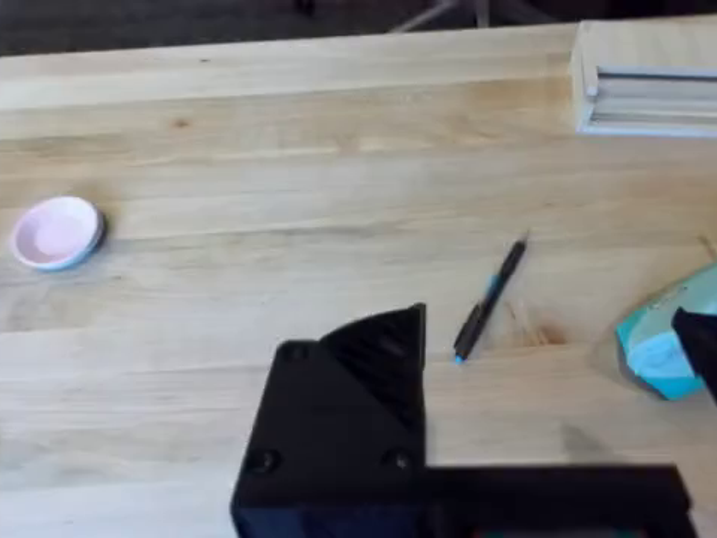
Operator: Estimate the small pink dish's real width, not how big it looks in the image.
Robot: The small pink dish: about 3.0 inches.
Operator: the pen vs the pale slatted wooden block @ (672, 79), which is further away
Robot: The farther one is the pale slatted wooden block.
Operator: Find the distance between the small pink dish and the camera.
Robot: About 20.2 inches.
